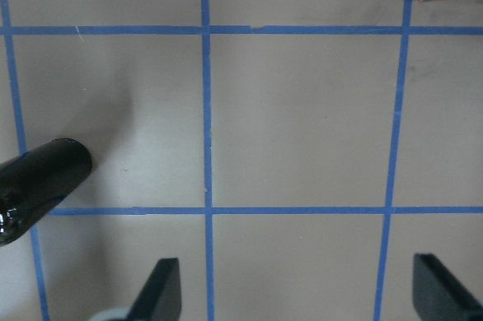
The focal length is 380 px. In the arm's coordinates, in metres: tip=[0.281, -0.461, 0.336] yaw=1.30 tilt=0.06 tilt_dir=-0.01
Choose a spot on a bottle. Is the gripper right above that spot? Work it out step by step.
Bottle: at (37, 179)
Spot straight below the gripper: (271, 125)
Offset right in the image ≈ -0.242 m
Offset up in the image ≈ -0.031 m
Image right, in the arm's axes = (cos(yaw), sin(yaw)) = (cos(1.30), sin(1.30)) = (0.267, 0.964)
Image up, in the arm's axes = (-sin(yaw), cos(yaw)) = (-0.964, 0.267)
Move = offset right * image right + offset up * image up = -0.242 * (0.267, 0.964) + (-0.031) * (-0.964, 0.267) = (-0.035, -0.242) m
New position = tip + move = (0.281, -0.461) + (-0.035, -0.242) = (0.246, -0.703) m
Length of the move = sqrt((-0.035)^2 + (-0.242)^2) = 0.245 m
Lined up (within 0.02 m)? 0.245 >= 0.02, so no
